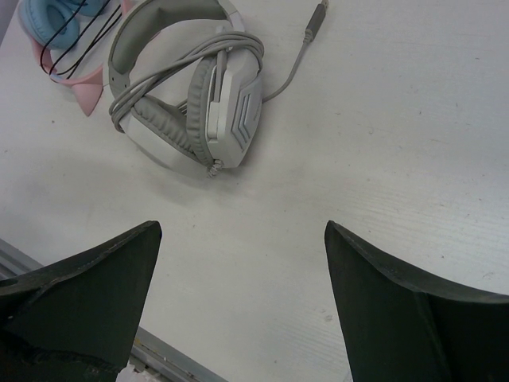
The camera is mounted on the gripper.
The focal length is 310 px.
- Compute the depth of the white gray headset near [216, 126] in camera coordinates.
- Around 0.280 m.
